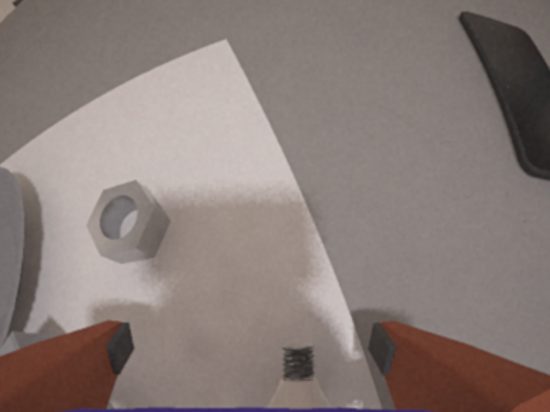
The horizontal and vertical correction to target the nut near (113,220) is seven centimetres left and three centimetres up.
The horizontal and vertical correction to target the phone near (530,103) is seventeen centimetres right and ten centimetres up.
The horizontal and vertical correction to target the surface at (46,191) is thirteen centimetres left and four centimetres up.
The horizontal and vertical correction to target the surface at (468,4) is eighteen centimetres right and twenty-one centimetres up.
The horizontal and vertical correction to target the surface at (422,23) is twelve centimetres right and sixteen centimetres up.
